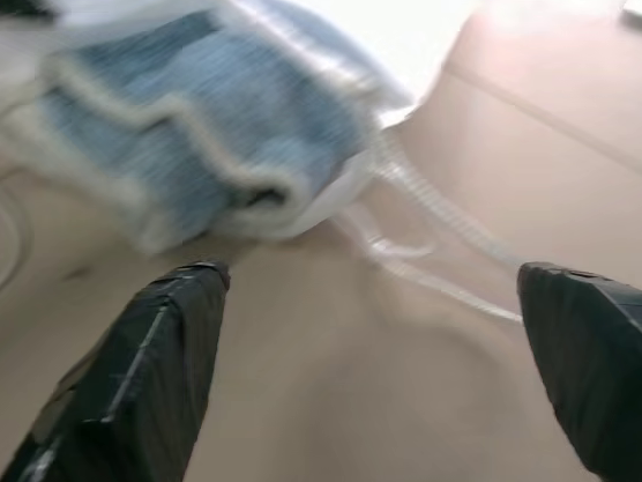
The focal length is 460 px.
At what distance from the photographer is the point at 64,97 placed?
0.511 ft

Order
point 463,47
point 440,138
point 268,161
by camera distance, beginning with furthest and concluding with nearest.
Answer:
point 463,47 → point 440,138 → point 268,161

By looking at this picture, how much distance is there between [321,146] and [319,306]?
0.179 ft

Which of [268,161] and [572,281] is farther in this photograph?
[268,161]

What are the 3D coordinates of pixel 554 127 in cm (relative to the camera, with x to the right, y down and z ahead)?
(11.4, -5.5, 21.7)

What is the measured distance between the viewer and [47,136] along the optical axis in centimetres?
15.7

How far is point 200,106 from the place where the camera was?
143mm

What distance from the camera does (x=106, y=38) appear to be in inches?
6.01

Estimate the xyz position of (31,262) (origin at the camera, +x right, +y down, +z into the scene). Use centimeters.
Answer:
(-10.9, 0.8, 17.1)

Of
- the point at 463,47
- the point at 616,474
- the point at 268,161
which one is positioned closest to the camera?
the point at 616,474

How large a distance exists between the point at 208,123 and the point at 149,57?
0.035 metres

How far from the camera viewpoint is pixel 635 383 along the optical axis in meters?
0.062

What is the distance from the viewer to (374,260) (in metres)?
0.167

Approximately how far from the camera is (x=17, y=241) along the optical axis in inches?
7.00

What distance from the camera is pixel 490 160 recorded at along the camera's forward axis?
20.3cm

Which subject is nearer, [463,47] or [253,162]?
[253,162]

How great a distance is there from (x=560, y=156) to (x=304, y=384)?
15.7 cm

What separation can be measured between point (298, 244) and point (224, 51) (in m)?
0.073

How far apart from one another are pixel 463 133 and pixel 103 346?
193mm

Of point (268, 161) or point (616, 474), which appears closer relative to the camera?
point (616, 474)

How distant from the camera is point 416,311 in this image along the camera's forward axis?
0.153 metres

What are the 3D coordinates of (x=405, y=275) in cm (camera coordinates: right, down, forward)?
(3.1, 1.2, 16.3)
